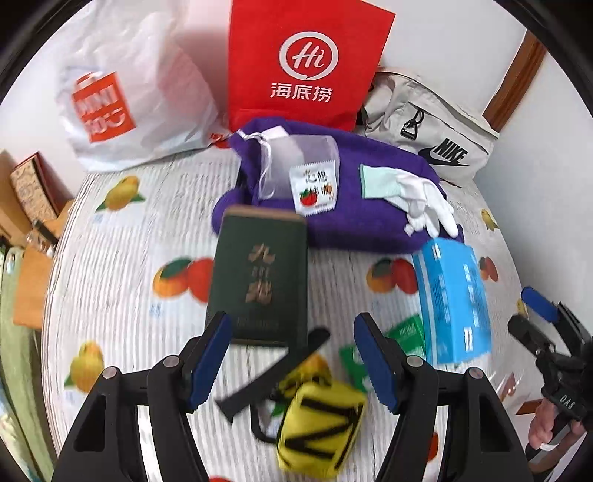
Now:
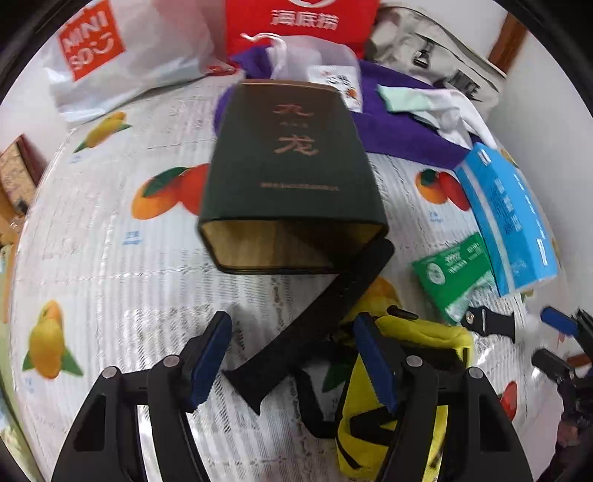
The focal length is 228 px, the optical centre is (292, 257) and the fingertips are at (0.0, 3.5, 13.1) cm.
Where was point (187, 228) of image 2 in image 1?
[194, 311]
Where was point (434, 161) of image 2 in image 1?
[394, 248]
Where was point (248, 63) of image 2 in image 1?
[243, 155]
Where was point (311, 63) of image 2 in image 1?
[294, 164]
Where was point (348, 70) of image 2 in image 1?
[328, 165]
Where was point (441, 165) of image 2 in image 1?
[400, 252]
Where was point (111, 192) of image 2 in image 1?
[135, 266]
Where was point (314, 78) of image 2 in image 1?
[295, 179]
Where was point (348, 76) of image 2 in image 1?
[327, 172]
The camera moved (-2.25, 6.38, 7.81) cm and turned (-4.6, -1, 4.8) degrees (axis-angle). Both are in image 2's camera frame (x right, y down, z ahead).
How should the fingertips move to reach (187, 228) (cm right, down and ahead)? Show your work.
Same point in image 1: (194, 311)
Lens distortion: too large to triangulate
Estimated depth ~ 13.9 cm
Right of the camera ~ -7.0 cm
Down from the camera ~ -1.9 cm
From the fingertips = (right, down, depth) - fingertips = (-7.0, -1.9, 13.9) - (0.0, 3.5, 13.1) = (-7.0, -5.4, 0.8) cm
Is that point where the fingertips would close? no
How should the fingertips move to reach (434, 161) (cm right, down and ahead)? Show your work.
Same point in image 1: (394, 248)
Lens distortion: too large to triangulate
Estimated depth ~ 19.7 cm
Right of the camera ~ 15.5 cm
Down from the camera ~ -10.5 cm
From the fingertips = (right, down, depth) - fingertips = (15.5, -10.5, 19.7) - (0.0, 3.5, 13.1) = (15.5, -14.0, 6.6) cm
Is that point where the fingertips would close? no
